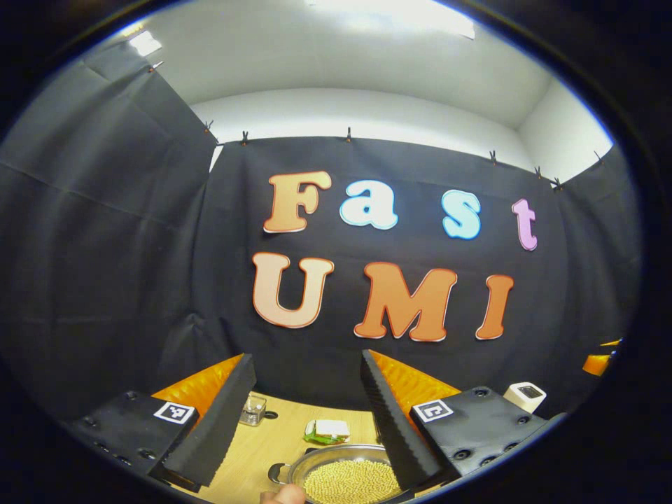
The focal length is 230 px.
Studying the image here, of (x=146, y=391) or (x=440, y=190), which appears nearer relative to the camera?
(x=146, y=391)

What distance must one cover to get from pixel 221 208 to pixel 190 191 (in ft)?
0.599

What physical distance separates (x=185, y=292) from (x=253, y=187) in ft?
2.157

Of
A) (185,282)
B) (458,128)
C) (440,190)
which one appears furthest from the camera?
(458,128)

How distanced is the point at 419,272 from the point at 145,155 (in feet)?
3.819

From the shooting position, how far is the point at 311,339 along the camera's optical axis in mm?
809

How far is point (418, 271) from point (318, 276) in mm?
390

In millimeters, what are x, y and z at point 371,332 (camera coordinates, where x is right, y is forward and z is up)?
(142, 793, -341)

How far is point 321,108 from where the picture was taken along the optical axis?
1.377 m

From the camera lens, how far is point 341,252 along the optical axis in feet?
2.891

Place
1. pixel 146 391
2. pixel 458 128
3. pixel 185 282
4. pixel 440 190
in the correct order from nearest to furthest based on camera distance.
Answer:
pixel 146 391 → pixel 185 282 → pixel 440 190 → pixel 458 128

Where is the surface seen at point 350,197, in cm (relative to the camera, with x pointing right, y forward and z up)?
(6.7, 94.6, 27.0)

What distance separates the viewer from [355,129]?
1154mm

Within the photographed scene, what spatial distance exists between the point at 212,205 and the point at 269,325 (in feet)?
2.280

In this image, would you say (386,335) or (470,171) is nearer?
(386,335)

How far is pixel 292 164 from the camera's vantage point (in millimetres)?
1026

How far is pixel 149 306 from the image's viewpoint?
0.576m

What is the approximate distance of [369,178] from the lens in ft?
3.161

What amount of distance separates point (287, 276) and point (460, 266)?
71.3 centimetres

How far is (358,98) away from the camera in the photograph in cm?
142.8

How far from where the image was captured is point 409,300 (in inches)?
31.70

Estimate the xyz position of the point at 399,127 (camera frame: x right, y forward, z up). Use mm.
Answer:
(493, 1334, 1001)

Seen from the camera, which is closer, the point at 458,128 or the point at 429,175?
the point at 429,175
